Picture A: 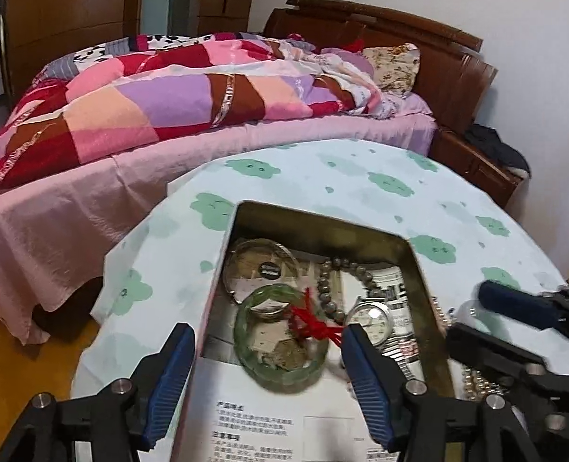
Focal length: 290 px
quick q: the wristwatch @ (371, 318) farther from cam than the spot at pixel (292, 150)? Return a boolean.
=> False
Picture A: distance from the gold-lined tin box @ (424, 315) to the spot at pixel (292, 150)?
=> 286 millimetres.
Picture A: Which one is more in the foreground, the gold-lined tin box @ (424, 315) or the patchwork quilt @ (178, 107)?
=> The gold-lined tin box.
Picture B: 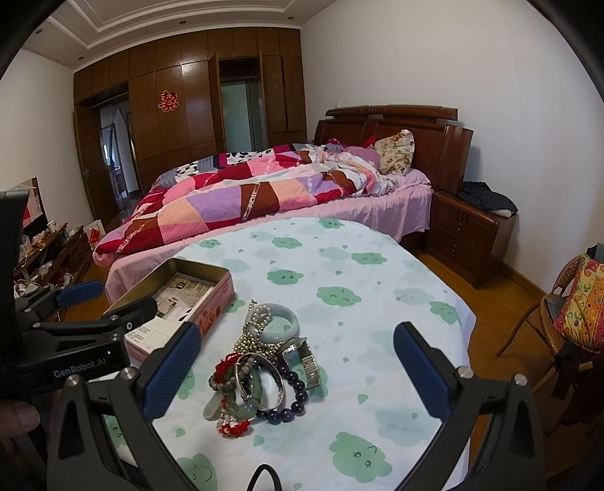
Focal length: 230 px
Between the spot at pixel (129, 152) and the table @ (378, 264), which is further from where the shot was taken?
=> The spot at pixel (129, 152).
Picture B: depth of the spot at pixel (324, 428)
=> 186 millimetres.
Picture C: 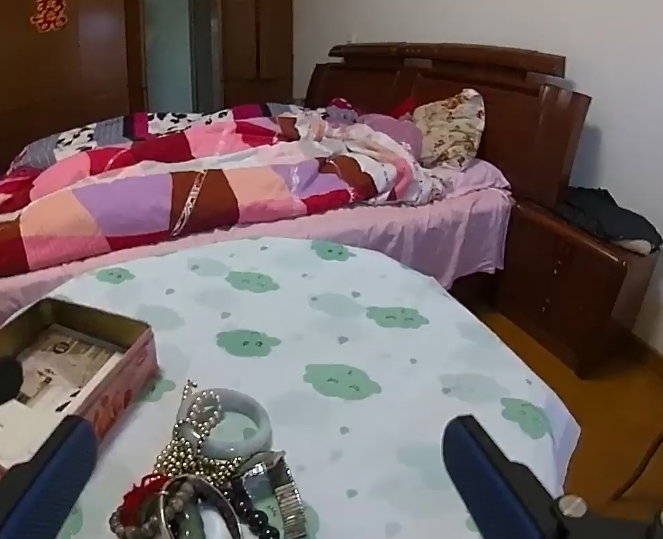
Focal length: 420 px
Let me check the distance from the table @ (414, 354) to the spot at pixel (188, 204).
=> 781 millimetres.
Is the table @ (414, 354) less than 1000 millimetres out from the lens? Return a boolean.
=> True
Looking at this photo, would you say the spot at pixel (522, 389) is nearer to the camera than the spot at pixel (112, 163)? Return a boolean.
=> True
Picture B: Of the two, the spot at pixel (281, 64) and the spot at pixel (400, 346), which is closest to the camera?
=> The spot at pixel (400, 346).
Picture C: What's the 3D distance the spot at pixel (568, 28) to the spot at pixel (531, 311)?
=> 1214 millimetres.
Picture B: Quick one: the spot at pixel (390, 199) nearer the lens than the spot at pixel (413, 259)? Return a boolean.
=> False
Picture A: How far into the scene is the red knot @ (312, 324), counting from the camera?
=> 171 millimetres.
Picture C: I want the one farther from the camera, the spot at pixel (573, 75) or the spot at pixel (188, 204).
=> The spot at pixel (573, 75).
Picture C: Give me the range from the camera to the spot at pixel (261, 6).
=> 3033 millimetres.
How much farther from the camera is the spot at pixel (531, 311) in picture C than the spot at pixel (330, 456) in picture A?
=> 1336 millimetres.
